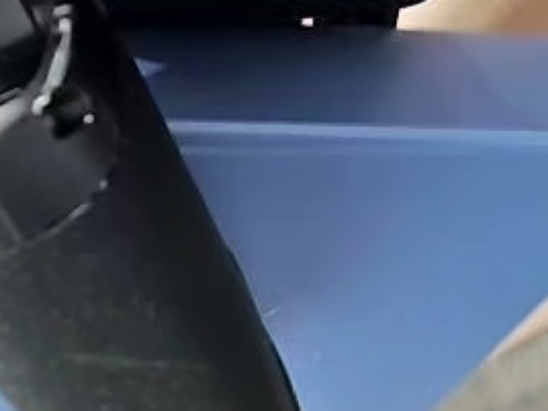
The distance from the camera to the spot at (414, 52) comes out to 0.11 m.
The vector from the spot at (362, 158) to the spot at (344, 285) has a length of 0.03 m.
The spot at (344, 285) is farther from the camera than the spot at (272, 129) by 0.03 m.
